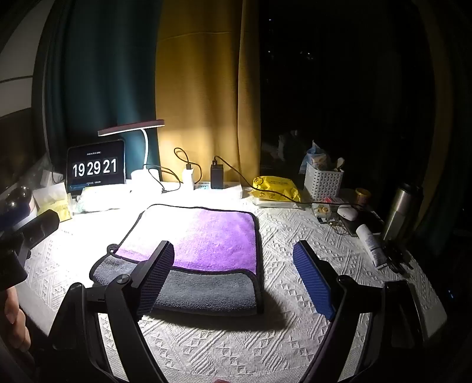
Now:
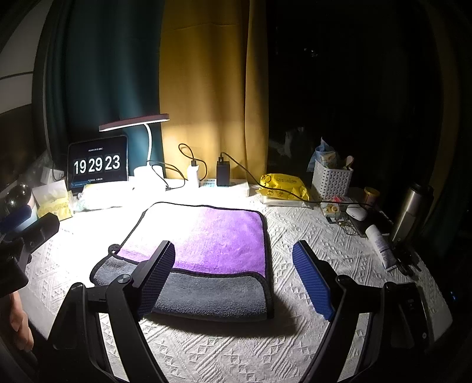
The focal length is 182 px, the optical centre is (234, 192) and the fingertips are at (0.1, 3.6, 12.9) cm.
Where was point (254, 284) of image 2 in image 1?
[244, 281]
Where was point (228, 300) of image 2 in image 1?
[220, 295]
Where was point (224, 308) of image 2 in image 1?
[215, 302]
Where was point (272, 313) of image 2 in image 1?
[262, 308]
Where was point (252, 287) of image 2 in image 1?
[243, 283]
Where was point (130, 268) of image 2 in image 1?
[128, 267]
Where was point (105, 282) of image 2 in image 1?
[104, 279]
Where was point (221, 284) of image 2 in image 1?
[213, 280]
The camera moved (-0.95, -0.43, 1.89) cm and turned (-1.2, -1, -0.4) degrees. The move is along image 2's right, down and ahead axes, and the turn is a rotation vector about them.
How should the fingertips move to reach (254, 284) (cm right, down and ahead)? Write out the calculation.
Same point in image 1: (244, 281)
Lens distortion: small
With the camera's turn undone = (244, 281) rotated by (1.2, 1, 0.4) degrees = (246, 276)
Disparity in x = 246 − 254 = -8 px, too small to triangulate
Estimated depth ≈ 25.1 cm
Right of the camera ≈ 3.1 cm
Down from the camera ≈ 14.0 cm
From the fingertips = (right, down, depth) − fingertips = (3.1, 14.0, 25.1) − (0.1, 3.6, 12.9) = (3.0, 10.4, 12.2) cm
If I closed now, would that point be between the fingertips? no
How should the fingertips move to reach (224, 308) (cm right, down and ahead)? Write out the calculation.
Same point in image 1: (215, 302)
Lens distortion: too large to triangulate
Estimated depth ≈ 20.7 cm
Right of the camera ≈ -1.3 cm
Down from the camera ≈ 15.4 cm
From the fingertips = (right, down, depth) − fingertips = (-1.3, 15.4, 20.7) − (0.1, 3.6, 12.9) = (-1.4, 11.8, 7.8) cm
If I closed now, would that point be between the fingertips? no
